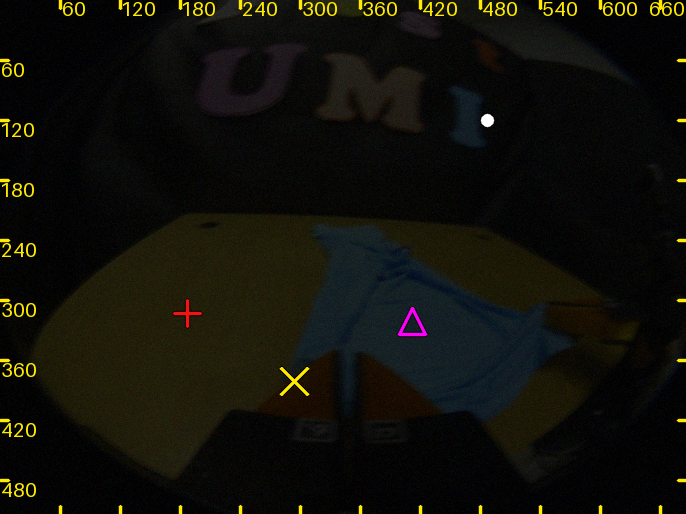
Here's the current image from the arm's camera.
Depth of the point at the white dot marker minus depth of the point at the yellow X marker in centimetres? 50.9 cm
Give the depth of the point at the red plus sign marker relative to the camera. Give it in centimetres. 23.6 cm
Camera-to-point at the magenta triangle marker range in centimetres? 26.0 cm
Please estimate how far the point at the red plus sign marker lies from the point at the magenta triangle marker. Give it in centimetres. 26.8 cm
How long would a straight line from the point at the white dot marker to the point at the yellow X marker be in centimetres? 97.1 cm
